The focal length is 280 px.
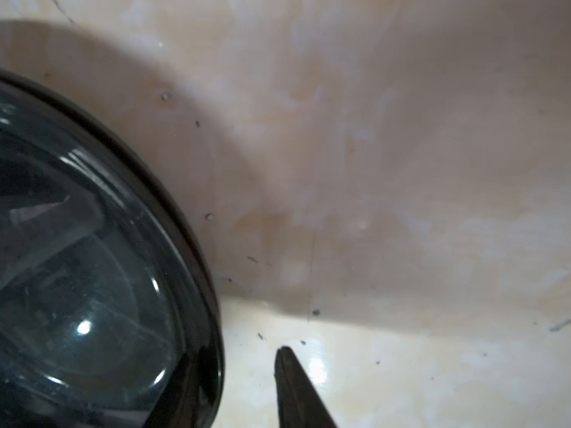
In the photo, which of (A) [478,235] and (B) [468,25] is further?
(A) [478,235]

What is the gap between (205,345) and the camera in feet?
0.297

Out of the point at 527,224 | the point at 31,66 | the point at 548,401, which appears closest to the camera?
the point at 31,66

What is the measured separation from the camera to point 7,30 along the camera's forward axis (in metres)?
0.070

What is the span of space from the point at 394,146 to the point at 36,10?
0.368 feet

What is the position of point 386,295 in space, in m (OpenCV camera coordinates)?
(0.035, 0.027, 0.109)

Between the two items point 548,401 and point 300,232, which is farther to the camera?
point 548,401

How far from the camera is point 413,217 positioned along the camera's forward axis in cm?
9.7

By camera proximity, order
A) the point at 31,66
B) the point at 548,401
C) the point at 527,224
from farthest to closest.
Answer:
1. the point at 548,401
2. the point at 527,224
3. the point at 31,66

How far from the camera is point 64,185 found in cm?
7.6

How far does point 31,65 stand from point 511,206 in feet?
0.503

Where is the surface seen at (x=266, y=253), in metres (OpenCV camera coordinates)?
(-0.008, 0.013, 0.102)

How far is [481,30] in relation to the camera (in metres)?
0.077

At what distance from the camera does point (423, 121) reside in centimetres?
8.5

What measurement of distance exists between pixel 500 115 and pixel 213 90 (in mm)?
79

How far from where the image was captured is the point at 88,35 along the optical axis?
0.072 metres

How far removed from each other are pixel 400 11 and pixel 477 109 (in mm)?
32

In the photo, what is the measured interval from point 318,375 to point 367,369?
20 millimetres

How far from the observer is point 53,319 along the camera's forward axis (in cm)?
9.7

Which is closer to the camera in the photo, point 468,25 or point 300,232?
point 468,25

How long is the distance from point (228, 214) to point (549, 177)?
0.309ft

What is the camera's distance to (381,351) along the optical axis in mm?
120

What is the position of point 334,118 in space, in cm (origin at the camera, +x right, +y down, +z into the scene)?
(1.3, -2.6, 8.4)
